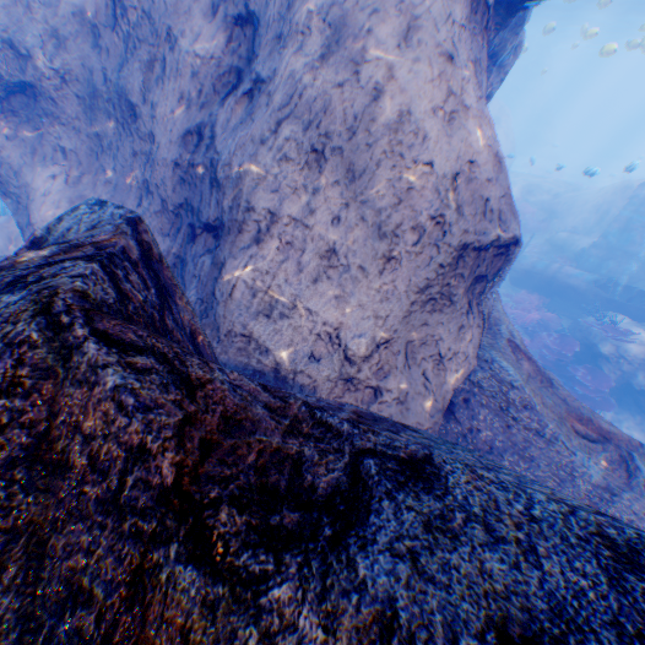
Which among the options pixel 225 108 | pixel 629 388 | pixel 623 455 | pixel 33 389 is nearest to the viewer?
pixel 33 389

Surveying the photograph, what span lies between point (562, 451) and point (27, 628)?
5212mm

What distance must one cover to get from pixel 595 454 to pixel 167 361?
516 cm

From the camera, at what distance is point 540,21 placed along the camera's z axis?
128ft

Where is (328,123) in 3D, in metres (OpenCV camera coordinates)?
(0.05, -2.22, 4.38)

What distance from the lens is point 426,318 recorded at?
16.0 ft

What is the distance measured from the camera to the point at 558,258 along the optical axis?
17.6 meters

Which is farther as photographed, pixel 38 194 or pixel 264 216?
pixel 38 194

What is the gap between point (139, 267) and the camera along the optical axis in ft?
8.07

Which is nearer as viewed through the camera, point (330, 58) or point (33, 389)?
point (33, 389)

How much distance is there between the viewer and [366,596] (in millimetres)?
1166

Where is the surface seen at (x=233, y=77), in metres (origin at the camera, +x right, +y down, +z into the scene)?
(-1.29, -3.52, 5.62)

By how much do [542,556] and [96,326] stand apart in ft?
6.19

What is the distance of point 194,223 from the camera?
5803mm

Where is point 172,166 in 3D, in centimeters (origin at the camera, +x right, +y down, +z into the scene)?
(-233, -242, 600)

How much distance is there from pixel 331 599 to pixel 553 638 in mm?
636

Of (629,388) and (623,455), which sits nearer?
(623,455)

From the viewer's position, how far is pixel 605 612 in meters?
1.23

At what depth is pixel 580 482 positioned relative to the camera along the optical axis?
15.1 feet

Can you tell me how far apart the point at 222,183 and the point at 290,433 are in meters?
3.94

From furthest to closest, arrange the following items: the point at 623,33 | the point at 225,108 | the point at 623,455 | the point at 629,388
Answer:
the point at 623,33
the point at 629,388
the point at 225,108
the point at 623,455

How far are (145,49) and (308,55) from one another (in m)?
3.31

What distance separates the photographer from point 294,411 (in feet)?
7.10
